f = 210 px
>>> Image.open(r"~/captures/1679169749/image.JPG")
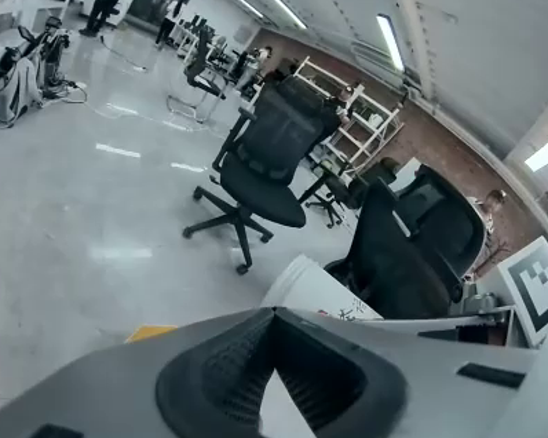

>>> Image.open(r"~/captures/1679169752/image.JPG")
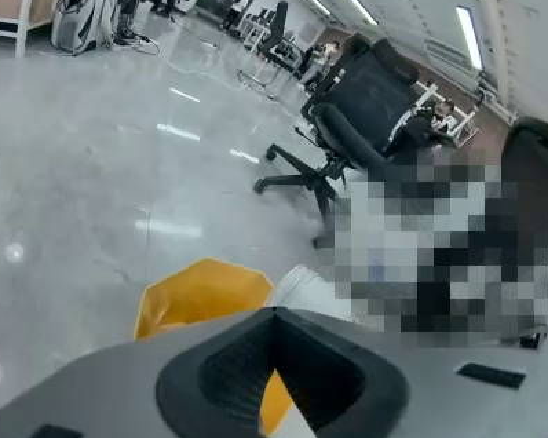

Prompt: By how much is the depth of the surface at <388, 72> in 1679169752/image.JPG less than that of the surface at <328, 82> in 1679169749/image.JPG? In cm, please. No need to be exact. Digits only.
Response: 346

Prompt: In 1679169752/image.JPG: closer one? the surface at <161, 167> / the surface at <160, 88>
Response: surface at <161, 167>

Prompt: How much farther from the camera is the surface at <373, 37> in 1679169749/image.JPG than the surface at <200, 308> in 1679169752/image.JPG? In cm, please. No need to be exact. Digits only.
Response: 267

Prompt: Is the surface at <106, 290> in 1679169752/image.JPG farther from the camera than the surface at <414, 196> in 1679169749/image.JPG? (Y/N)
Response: N

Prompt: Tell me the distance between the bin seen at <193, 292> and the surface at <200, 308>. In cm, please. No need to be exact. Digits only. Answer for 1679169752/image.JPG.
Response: 6

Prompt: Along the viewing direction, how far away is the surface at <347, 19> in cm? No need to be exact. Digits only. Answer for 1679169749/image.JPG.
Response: 304

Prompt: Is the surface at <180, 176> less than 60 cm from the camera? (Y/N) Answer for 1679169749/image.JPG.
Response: N

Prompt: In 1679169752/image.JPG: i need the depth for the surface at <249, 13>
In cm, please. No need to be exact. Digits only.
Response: 491

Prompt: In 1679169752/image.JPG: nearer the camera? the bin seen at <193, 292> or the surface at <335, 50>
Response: bin seen at <193, 292>

